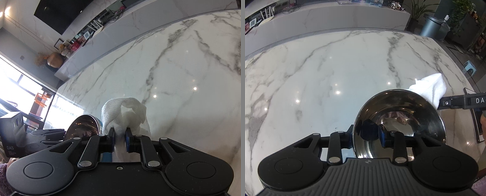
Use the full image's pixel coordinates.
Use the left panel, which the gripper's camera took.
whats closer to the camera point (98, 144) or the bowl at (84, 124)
Point (98, 144) sits closer.

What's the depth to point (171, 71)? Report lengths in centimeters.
22.2 cm.

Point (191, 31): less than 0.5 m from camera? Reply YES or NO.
YES

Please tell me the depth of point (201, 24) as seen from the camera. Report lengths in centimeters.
Roughly 21.8 cm from the viewpoint.

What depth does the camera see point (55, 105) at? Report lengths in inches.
25.8 in.

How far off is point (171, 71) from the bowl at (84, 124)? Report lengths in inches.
8.0 in or so.

